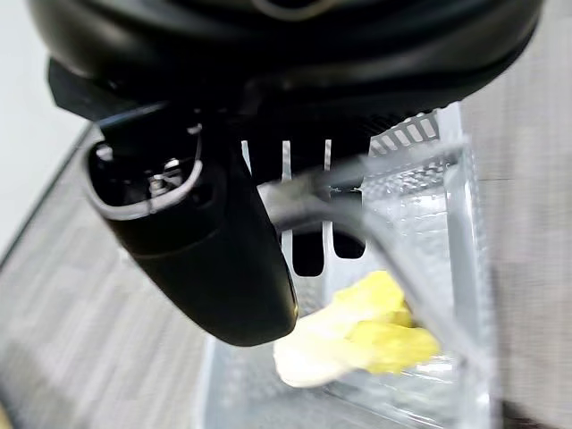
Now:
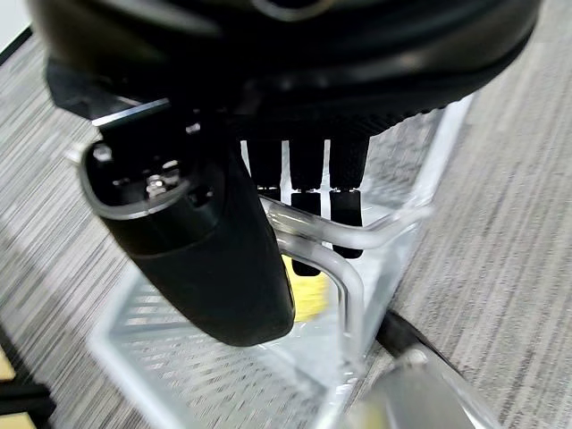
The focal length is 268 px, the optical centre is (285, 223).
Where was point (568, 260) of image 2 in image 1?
[500, 266]
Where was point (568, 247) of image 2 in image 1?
[495, 253]
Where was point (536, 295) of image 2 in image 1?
[482, 309]
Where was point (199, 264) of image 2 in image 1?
on the gripper
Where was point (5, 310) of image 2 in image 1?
out of view
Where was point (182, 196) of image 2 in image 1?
on the gripper
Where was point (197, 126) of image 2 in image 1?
on the gripper
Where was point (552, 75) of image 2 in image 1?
hidden
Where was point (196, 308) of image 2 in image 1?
on the gripper
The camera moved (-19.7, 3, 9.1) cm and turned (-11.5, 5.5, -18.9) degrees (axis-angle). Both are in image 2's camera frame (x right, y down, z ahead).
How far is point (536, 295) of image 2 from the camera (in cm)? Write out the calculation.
In image 1: (482, 309)
Lens distortion: small
Without the rotation = (482, 309) rotated by (11.5, -5.5, 18.9) degrees = (410, 298)
Parallax in x = 410 - 536 = -126 px
Pixels from centre = 410 - 285 = 125 px
Depth = (focal length × move right - pixels from centre × move ahead) / parallax = (268 × (-19.7) - 125 × 9.1) / (-126) = (-5279.6 - 1137.5) / (-126) = -6417.1 / (-126) = 50.9 cm
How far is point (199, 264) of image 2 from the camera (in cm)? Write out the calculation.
In image 1: it moves with the camera, so can't triangulate
Estimated depth ≈ 6.2 cm
